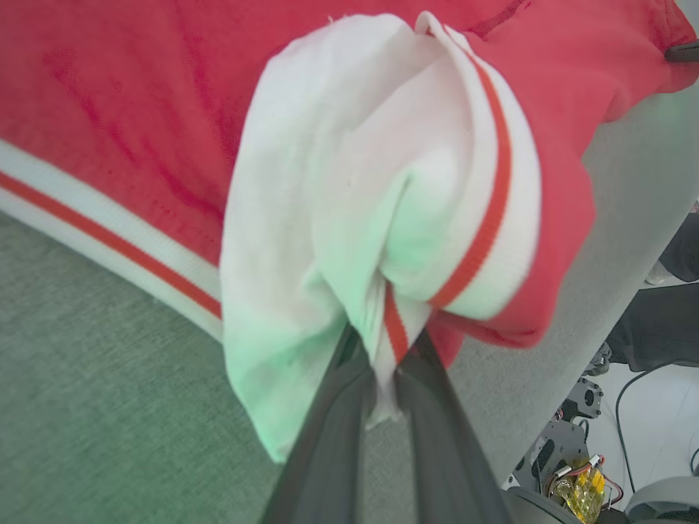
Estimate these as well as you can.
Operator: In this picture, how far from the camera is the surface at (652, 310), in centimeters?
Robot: 53.3 centimeters
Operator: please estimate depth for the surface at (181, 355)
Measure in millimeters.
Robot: 110 millimeters
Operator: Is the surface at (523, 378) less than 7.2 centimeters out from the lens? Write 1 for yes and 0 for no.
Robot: 0
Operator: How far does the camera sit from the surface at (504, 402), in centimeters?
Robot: 17.0 centimeters
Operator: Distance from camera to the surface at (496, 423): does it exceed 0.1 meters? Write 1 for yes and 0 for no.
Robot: 1
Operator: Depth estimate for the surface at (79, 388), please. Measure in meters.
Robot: 0.099 meters
